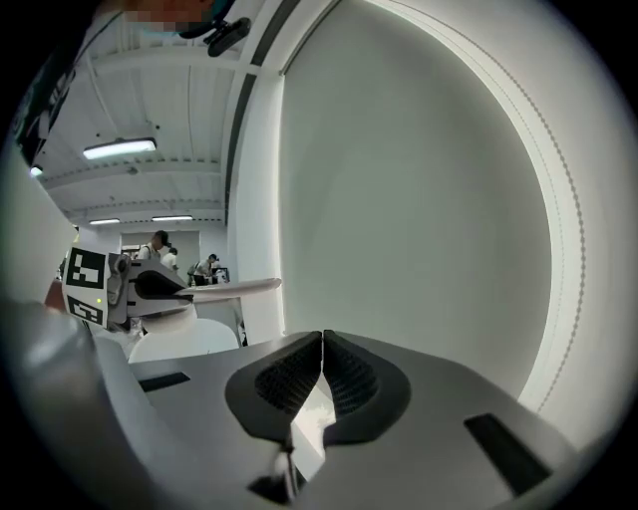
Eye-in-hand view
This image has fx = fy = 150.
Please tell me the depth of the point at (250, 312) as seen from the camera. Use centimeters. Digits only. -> 70.6
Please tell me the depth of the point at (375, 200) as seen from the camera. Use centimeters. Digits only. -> 28.4
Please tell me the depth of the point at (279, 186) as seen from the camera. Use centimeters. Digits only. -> 71.7
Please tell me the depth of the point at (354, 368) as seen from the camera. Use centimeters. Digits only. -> 6.6
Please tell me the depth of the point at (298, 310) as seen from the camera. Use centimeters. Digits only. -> 61.1
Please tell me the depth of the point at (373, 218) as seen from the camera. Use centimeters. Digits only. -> 29.2
